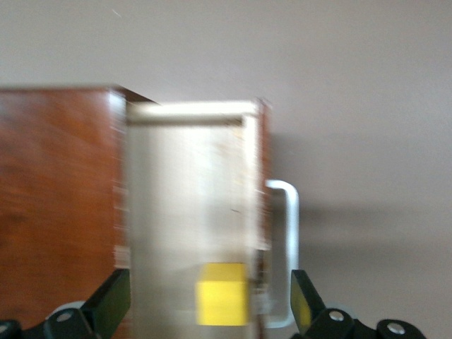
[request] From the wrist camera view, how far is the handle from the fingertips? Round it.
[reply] Something like 31cm.
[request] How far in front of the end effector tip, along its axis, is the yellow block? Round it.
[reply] Approx. 11cm.
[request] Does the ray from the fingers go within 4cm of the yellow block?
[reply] No.
